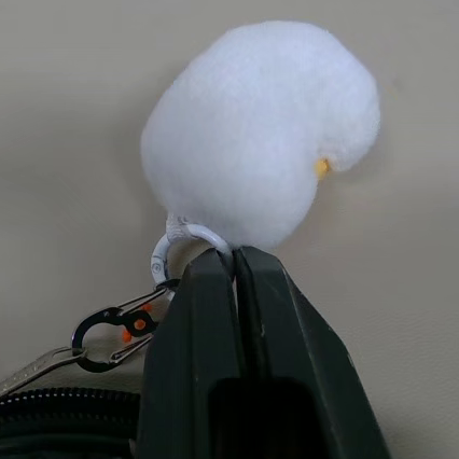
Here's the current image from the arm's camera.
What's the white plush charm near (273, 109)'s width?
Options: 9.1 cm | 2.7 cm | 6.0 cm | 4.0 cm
4.0 cm
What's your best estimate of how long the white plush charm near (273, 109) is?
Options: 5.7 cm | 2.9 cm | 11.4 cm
5.7 cm
